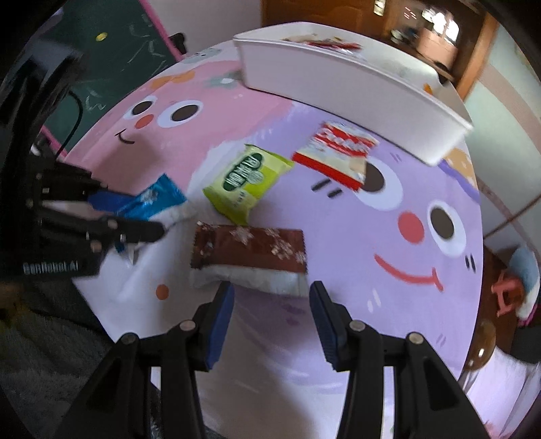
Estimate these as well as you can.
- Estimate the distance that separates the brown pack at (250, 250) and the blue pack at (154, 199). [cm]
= 8.7
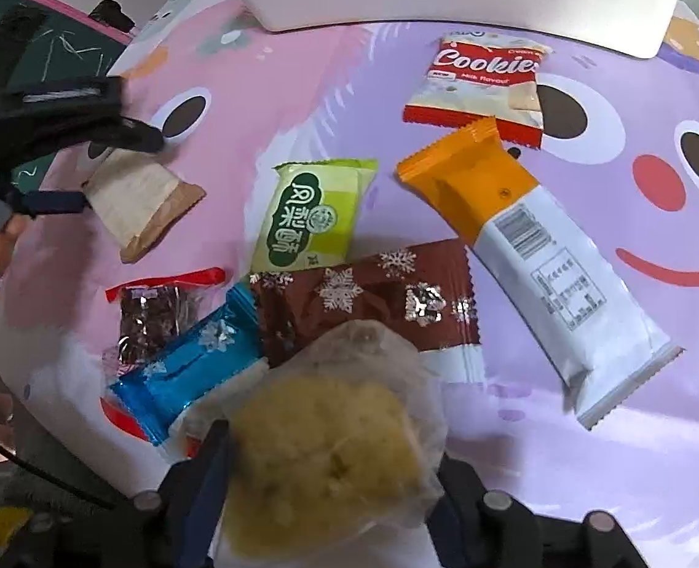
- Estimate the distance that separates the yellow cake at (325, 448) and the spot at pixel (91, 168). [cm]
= 32.5
